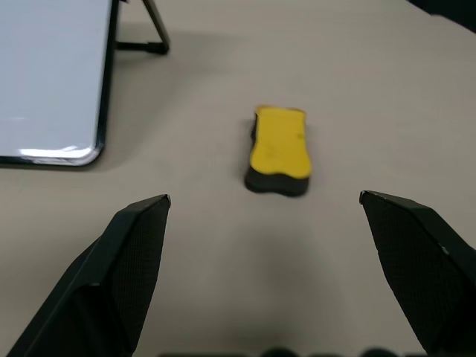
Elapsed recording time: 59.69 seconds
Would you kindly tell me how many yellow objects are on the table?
There is one yellow object on the table.
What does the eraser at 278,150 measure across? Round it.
Roughly 0.04 m.
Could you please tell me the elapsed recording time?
59.69 seconds
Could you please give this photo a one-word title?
Tabletop
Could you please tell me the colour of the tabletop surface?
Pale greyish beige
